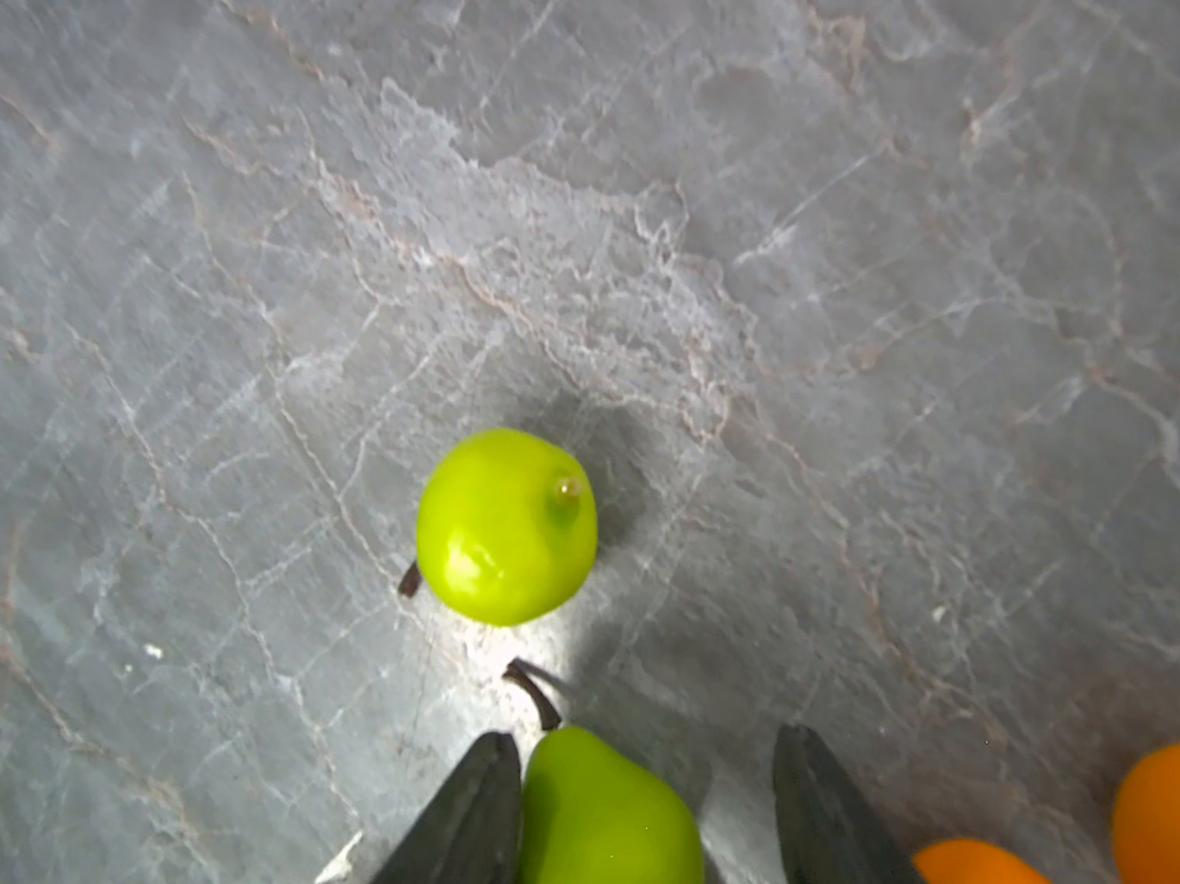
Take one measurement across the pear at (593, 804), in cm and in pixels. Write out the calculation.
Actual size ≈ 2.6 cm
Endpoints: (522, 807), (683, 802)
Size in pixels = √((683 - 522)² + (807 - 802)²) = 161 px
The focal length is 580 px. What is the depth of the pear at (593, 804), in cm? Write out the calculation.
Depth = focal length · actual size / size in pixels = 580 · 2.6 / 161 = 9.4 cm
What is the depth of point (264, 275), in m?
0.125
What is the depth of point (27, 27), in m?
0.137
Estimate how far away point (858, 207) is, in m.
0.104
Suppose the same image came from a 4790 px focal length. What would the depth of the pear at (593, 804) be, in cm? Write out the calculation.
Depth = focal length · actual size / size in pixels = 4790 · 2.6 / 161 = 77.4 cm
